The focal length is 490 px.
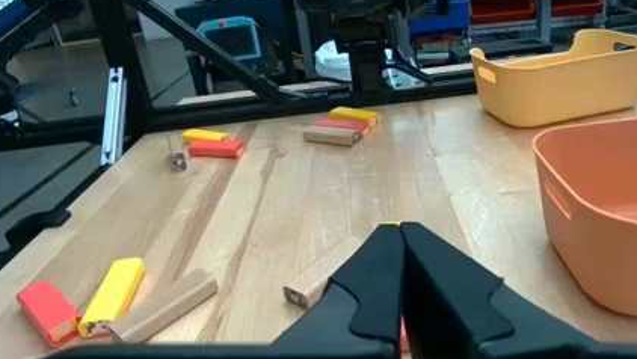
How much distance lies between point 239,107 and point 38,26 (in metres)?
0.359

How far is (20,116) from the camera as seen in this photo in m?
0.833

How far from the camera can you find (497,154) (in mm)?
523

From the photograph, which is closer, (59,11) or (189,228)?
(189,228)

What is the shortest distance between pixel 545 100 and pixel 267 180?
33.3 centimetres

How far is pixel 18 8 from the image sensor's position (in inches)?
31.68

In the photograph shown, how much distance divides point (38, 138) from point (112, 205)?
0.337 metres

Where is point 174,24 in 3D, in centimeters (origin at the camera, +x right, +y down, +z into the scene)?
(-20.5, -22.2, 70.4)

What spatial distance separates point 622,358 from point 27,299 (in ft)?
1.432

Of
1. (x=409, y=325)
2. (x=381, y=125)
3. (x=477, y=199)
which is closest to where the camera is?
(x=409, y=325)

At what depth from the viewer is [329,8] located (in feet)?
1.750

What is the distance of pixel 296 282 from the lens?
357mm

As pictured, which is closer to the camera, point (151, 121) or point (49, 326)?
point (49, 326)

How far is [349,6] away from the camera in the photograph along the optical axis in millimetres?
518

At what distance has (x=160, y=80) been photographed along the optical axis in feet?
13.570

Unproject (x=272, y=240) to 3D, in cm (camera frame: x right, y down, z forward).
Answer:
(-3.9, 5.4, 43.8)

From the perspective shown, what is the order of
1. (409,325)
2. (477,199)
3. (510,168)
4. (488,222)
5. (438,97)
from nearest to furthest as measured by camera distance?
(409,325), (488,222), (477,199), (510,168), (438,97)

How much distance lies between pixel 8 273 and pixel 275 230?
24.1 centimetres

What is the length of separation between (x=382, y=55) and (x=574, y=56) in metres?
0.276

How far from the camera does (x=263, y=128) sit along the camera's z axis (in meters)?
0.711

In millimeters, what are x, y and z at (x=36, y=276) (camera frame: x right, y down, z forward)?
(-245, 85, 448)

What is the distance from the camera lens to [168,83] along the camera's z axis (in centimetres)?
403.2

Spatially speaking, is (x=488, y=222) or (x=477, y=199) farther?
(x=477, y=199)
